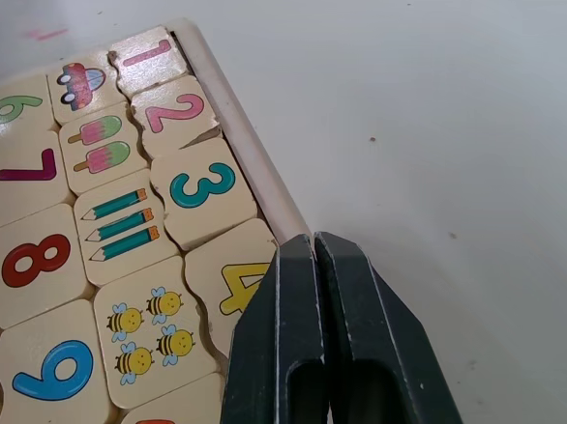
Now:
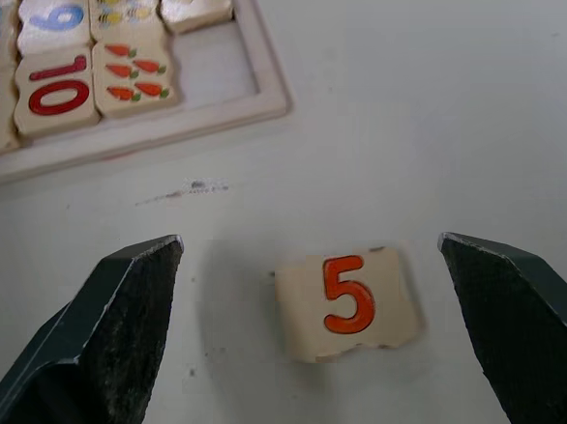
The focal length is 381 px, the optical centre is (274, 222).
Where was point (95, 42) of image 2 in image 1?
[121, 415]
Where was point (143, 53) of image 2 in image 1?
out of view
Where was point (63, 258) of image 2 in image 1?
out of view
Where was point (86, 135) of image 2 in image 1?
out of view
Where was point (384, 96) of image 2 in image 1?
out of view
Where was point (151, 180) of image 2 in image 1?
out of view
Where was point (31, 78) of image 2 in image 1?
out of view
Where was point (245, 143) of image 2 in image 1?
out of view
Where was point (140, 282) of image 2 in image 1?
on the gripper
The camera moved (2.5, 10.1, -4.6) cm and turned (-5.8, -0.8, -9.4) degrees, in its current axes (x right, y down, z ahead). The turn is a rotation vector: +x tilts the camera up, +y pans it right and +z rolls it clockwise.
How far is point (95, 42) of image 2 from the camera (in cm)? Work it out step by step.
In image 1: (121, 415)
Lens distortion: small
With the camera's turn undone = (121, 415) rotated by (5.8, 0.8, 9.4) degrees = (108, 343)
Disparity in y = 343 - 42 = 301 px
Pixels from centre = 343 - 222 = 121 px
Depth = (focal length * move down - pixels from centre * move ahead) / disparity = (381 * 10.1 - 121 * (-4.6)) / 301 = (3848.1 - (-556.6)) / 301 = 4404.7 / 301 = 14.6 cm
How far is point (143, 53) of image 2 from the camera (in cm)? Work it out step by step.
In image 1: out of view, so can't triangulate
Depth by eye ~ 14.0 cm
